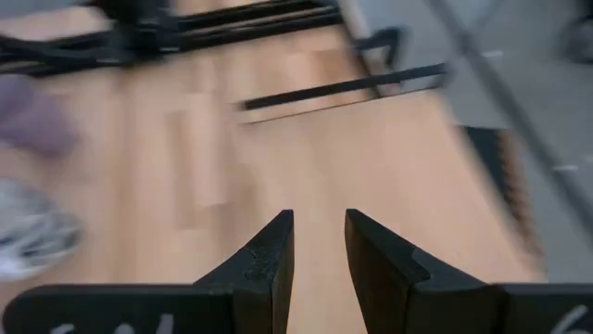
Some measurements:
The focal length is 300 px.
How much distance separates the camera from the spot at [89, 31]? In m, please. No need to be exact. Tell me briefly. The distance between the lens and the spot at [89, 31] is 0.59 m.
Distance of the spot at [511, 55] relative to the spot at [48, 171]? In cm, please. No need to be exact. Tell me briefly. The estimated distance from the spot at [511, 55] to the spot at [48, 171] is 219 cm.
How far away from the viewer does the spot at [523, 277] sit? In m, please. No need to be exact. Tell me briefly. The spot at [523, 277] appears at a camera distance of 0.23 m.
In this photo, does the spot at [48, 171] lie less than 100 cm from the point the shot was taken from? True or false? True.
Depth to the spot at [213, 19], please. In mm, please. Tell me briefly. In camera coordinates, the spot at [213, 19] has a depth of 578 mm.
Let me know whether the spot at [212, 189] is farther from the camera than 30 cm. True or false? True.
